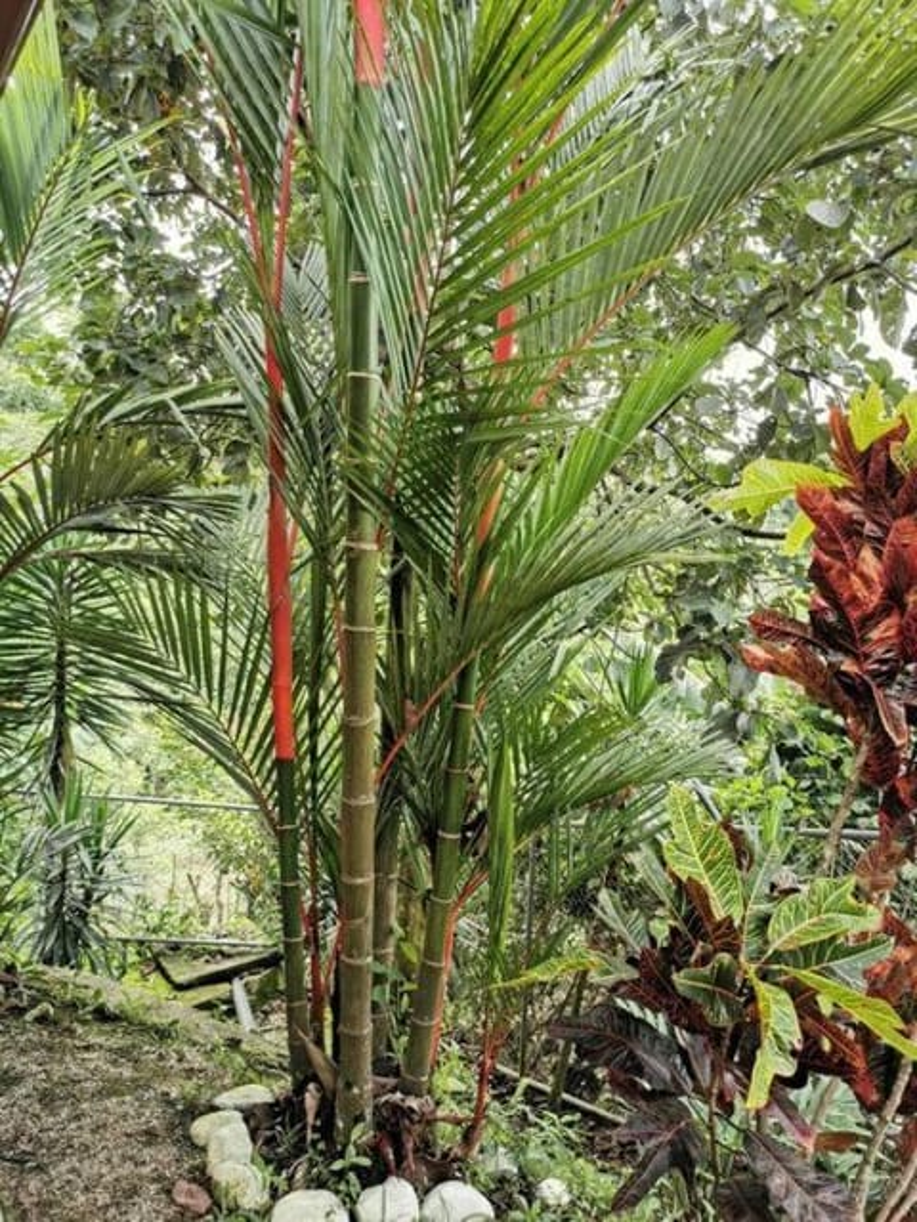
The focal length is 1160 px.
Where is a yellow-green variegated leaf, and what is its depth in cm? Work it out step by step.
Location: (774, 485)
Endpoints: (711, 501), (845, 476)
Span in pixels = sqrt((845 - 711)^2 + (501 - 476)^2) = 136 px
Actual span: about 29.3 cm
Distance = focal length * actual span / span in pixels = 1160 * 29.3 / 136 = 249.9 cm
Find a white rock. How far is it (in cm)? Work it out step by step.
Location: (310, 1207)
Endpoints: (274, 1207), (342, 1207)
Span in pixels = 342 - 274 = 68 px
Actual span: about 15.5 cm
Distance = focal length * actual span / span in pixels = 1160 * 15.5 / 68 = 264.4 cm
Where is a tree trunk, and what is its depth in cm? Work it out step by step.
Location: (440, 894)
Endpoints: (417, 1093), (474, 661)
Span in pixels = sqrt((474 - 417)^2 + (1093 - 661)^2) = 436 px
Actual span: about 100.3 cm
Distance = focal length * actual span / span in pixels = 1160 * 100.3 / 436 = 266.9 cm
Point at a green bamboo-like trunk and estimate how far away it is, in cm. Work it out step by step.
Location: (360, 720)
Endpoints: (344, 1133), (360, 270)
Span in pixels = sqrt((360 - 344)^2 + (1133 - 270)^2) = 863 px
Actual span: about 188.8 cm
Distance = focal length * actual span / span in pixels = 1160 * 188.8 / 863 = 253.8 cm
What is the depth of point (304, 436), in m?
2.575
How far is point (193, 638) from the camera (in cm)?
277.2
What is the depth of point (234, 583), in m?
2.856
